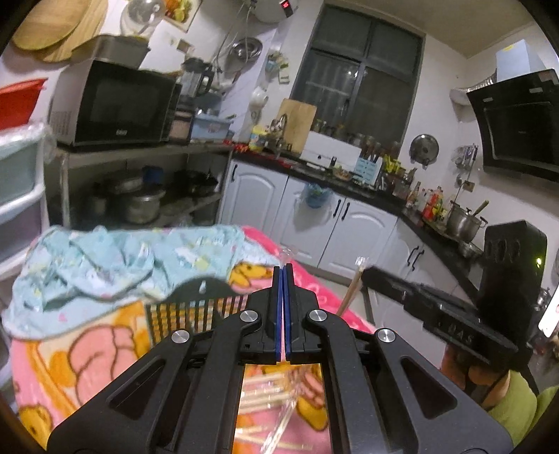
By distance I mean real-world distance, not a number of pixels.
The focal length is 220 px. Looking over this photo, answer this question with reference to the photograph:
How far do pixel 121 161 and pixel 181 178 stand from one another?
0.463 m

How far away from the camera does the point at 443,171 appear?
1.572 meters

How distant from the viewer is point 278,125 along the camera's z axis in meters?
1.500

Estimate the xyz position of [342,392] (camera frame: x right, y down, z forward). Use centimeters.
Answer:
(1.7, 4.4, 4.3)

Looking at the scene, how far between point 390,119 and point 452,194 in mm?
901

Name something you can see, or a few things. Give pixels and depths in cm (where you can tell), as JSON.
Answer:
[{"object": "black slotted utensil holder", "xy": [195, 304], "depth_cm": 28.2}, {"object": "green sleeve", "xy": [507, 402]}]

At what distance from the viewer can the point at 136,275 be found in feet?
1.198

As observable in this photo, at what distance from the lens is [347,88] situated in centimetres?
174.0

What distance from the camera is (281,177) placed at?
56.57 inches

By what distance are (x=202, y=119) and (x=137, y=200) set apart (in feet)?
1.896

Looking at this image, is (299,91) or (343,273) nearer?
(343,273)

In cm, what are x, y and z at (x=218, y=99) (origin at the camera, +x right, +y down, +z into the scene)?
(-42.2, -88.0, 127.8)

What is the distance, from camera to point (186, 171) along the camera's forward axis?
55.96 inches

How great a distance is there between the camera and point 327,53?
1642 millimetres

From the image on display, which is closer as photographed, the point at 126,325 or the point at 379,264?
the point at 126,325

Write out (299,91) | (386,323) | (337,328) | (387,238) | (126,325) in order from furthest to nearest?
(299,91) > (387,238) > (386,323) > (126,325) > (337,328)

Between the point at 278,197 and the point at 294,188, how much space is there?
0.436 feet

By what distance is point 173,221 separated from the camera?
1059mm
